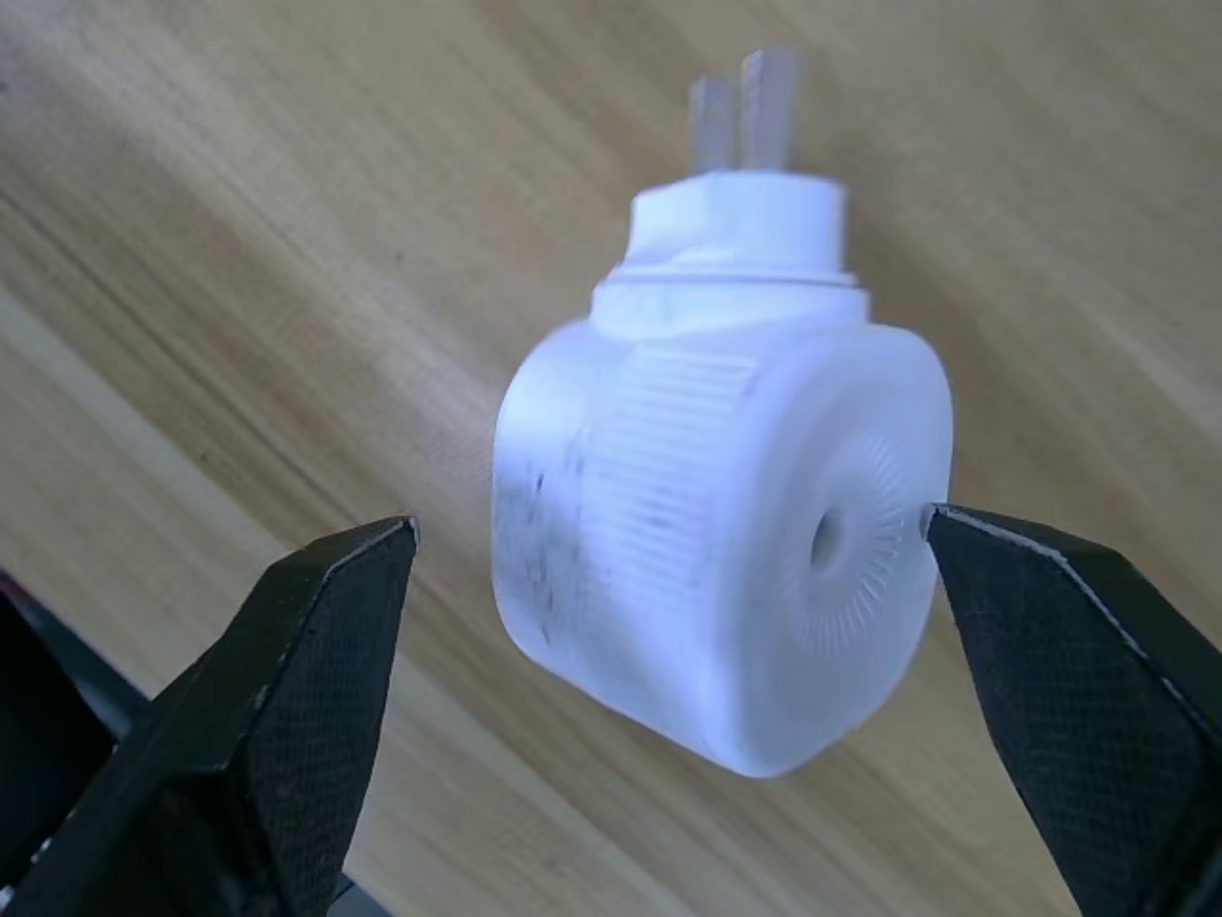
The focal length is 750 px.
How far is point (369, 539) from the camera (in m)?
0.090
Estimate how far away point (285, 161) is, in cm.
13.3
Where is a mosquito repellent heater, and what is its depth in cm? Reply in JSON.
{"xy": [716, 535], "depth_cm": 8.0}
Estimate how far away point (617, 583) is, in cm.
8.9
